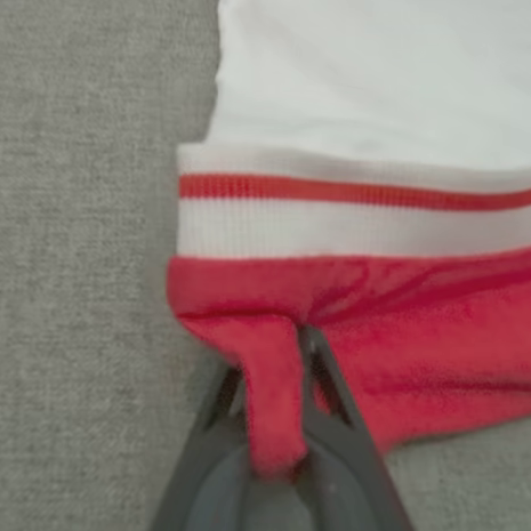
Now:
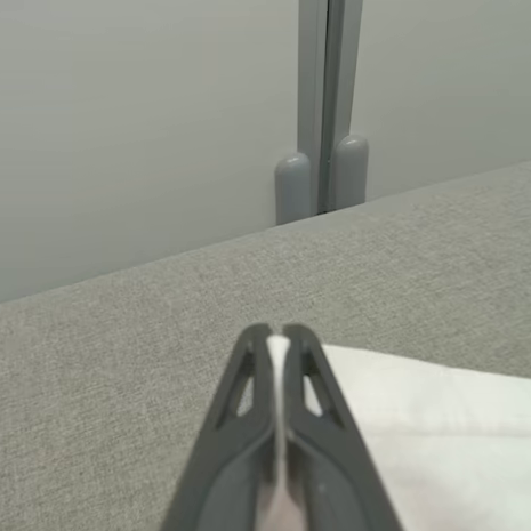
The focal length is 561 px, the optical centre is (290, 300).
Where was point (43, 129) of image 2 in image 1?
out of view
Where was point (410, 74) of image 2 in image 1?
out of view
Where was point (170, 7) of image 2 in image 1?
out of view
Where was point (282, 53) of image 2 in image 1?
out of view
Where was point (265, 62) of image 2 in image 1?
out of view
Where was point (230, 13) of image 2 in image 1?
out of view
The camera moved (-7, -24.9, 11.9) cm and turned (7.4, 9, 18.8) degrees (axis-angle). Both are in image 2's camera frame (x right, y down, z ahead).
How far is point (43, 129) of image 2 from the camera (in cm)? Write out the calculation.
Match in image 1: out of view, so can't triangulate
Estimated depth ≈ 44.1 cm
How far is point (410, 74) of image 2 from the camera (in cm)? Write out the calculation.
Match in image 1: out of view, so can't triangulate
Estimated depth ≈ 56.6 cm
